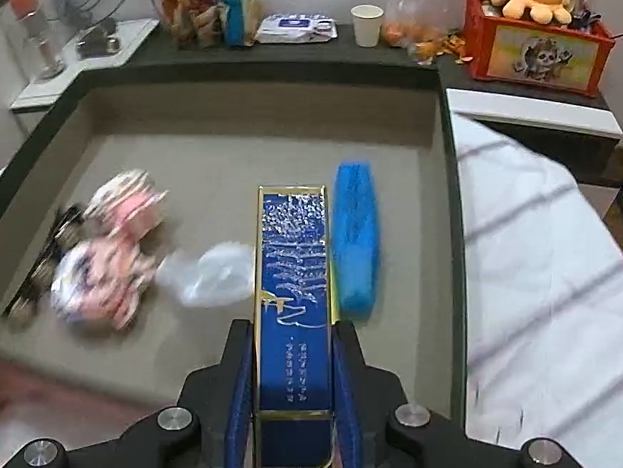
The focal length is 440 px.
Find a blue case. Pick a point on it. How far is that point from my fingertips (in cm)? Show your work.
Where the fingertips would meet: pixel (292, 346), depth ≈ 12.9 cm
Blue case: pixel (291, 320), depth ≈ 11.0 cm
Forward = object depth - fingertip depth = 11.0 - 12.9 = -1.9 cm
Right of the fingertips ≈ -0.1 cm
Down from the fingertips ≈ -1.2 cm
Total distance = √(forward² + right² + down²) = √((-1.9)² + (-0.1)² + (-1.2)²) = 2.2 cm
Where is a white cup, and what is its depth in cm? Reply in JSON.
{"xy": [367, 15], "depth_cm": 94.9}
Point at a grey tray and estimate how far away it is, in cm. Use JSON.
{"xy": [219, 132], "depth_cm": 33.4}
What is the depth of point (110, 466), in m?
0.065
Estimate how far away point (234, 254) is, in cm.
21.6
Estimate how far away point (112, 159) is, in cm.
33.0
